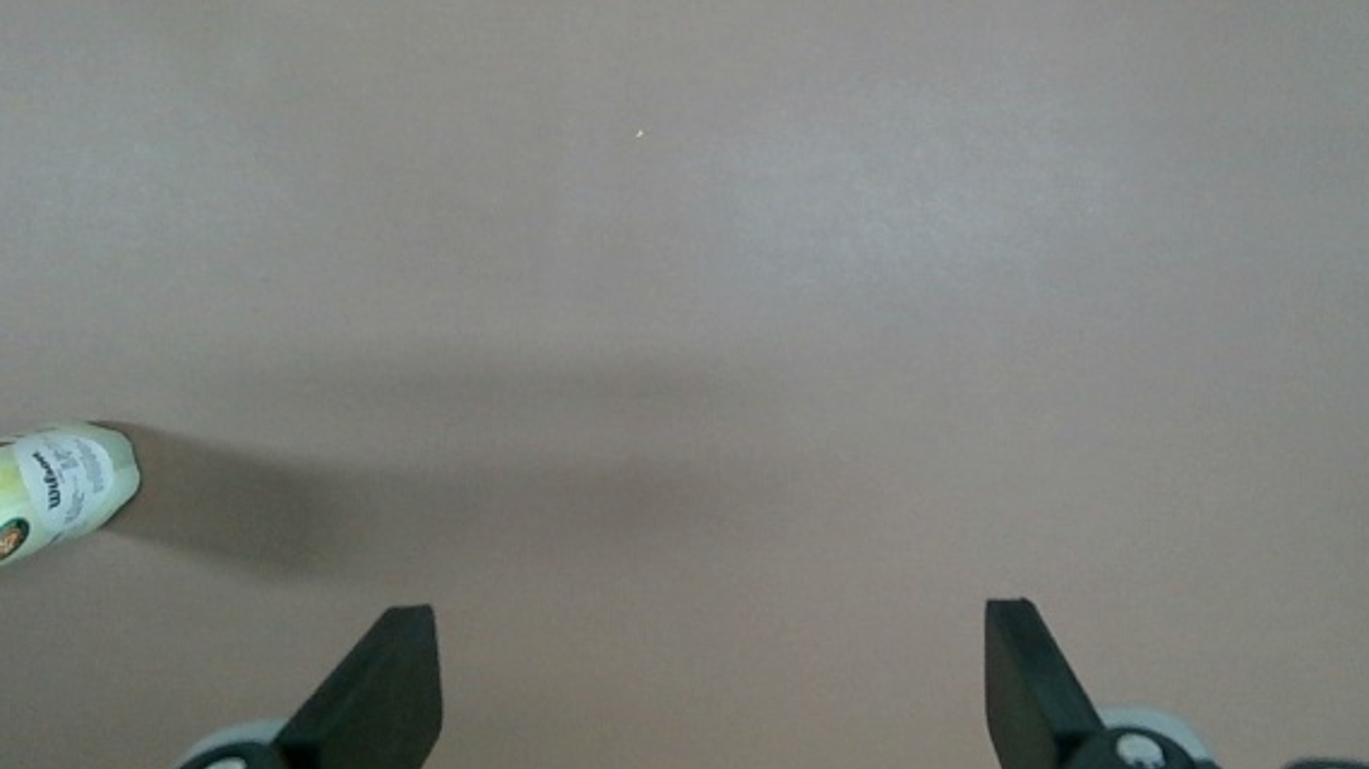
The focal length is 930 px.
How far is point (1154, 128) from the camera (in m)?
0.64
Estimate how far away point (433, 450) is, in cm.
63.1
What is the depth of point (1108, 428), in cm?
64.2
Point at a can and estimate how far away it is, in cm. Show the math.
Location: (61, 484)
Endpoints: (52, 429), (74, 538)
Span in pixels = sqrt((74 - 52)^2 + (538 - 429)^2) = 111 px
Real span ≈ 6.8 cm
Depth = focal length * real span / span in pixels = 930 * 6.8 / 111 = 57.0 cm
